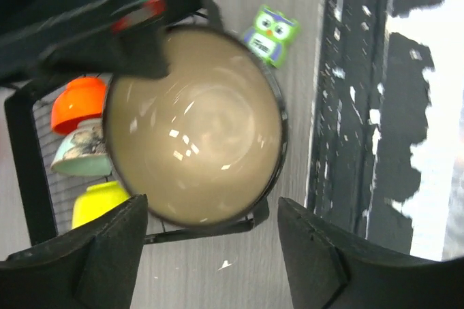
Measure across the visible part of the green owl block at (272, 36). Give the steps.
Actual size ~ 4.9 cm
Edges: (252, 26), (288, 45)
Size in the image = sqrt((288 - 252)**2 + (45 - 26)**2) = 41 px
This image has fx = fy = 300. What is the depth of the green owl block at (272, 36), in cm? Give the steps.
Distance from the camera = focal length * actual size / size in the image = 300 * 4.9 / 41 = 35.9 cm
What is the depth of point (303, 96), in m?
0.350
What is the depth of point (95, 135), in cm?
36.6
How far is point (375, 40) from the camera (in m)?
0.312
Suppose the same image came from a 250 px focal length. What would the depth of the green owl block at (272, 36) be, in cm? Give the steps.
Distance from the camera = focal length * actual size / size in the image = 250 * 4.9 / 41 = 29.9 cm
